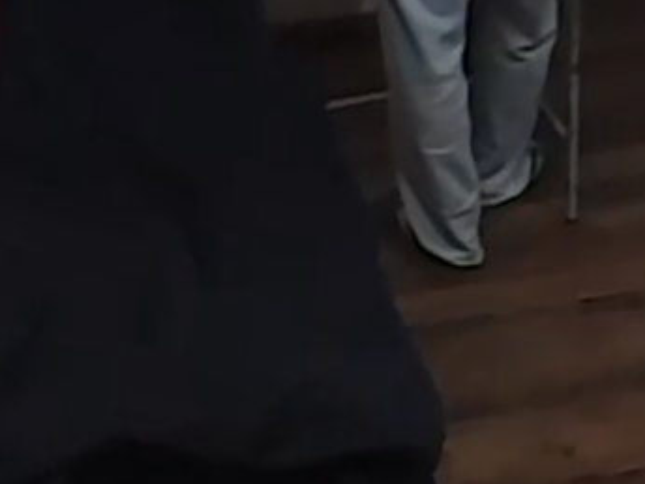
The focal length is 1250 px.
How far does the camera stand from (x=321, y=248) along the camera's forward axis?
3.867 ft

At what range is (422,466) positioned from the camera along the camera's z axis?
2.555ft

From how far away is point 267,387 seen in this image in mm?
822

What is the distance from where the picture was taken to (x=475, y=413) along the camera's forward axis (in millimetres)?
1990

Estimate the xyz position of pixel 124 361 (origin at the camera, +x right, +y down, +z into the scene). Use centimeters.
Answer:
(-12.7, 7.6, 79.4)

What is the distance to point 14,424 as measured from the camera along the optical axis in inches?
30.55

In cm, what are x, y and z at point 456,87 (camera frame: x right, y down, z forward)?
(22.0, -25.4, 211.4)

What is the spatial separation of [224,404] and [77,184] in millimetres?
382

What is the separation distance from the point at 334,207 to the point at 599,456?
958mm

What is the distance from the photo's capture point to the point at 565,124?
2443 millimetres

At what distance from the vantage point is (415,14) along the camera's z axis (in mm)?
1987

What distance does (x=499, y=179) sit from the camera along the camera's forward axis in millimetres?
2417

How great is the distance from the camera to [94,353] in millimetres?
799

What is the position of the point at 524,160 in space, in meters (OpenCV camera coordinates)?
(0.379, -0.152, 2.417)

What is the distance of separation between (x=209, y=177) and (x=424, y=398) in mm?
372
